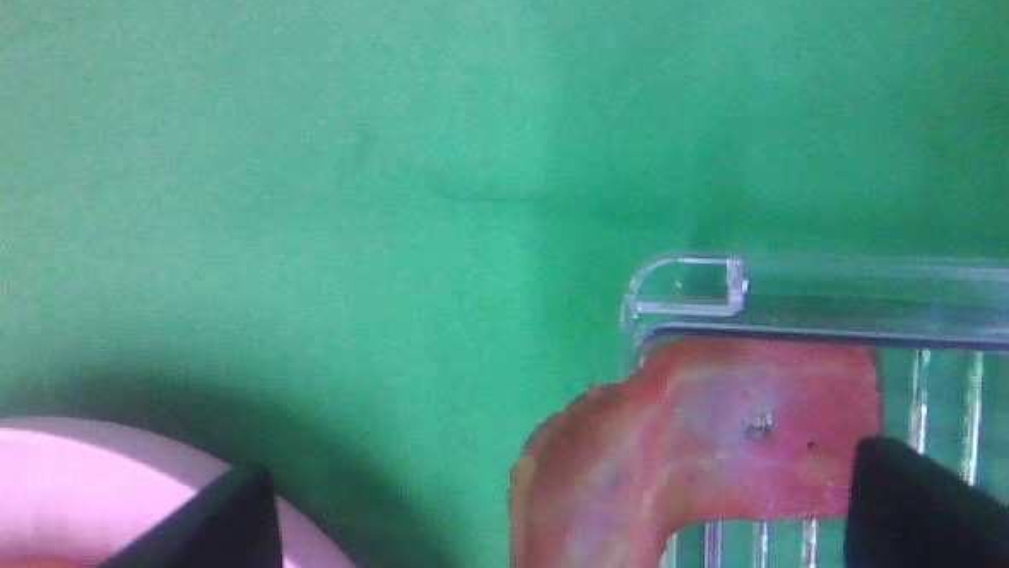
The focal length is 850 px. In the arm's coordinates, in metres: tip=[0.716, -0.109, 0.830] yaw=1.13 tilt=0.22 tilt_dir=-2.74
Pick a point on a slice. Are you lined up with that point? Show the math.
Slice: pixel (727, 428)
Going straight down, the gripper lands at: (548, 513)
Offset right in the picture ≈ 0.031 m
Offset up in the picture ≈ -0.017 m (measured in the arm's xy plane; from this camera angle, the point appears above the landing spot)
Picture right, in the arm's axes = (cos(yaw), sin(yaw)) = (cos(1.13), sin(1.13)) = (0.427, 0.904)
Picture up, in the arm's axes = (-sin(yaw), cos(yaw)) = (-0.904, 0.427)
Move = offset right * picture right + offset up * picture up = 0.031 * (0.427, 0.904) + (-0.017) * (-0.904, 0.427) = (0.029, 0.021) m
Goal = tip + move = (0.716, -0.109) + (0.029, 0.021) = (0.745, -0.088) m
Length of the move = sqrt(0.029^2 + 0.021^2) = 0.036 m
Lined up (within 0.02 m)? 0.036 >= 0.02, so no
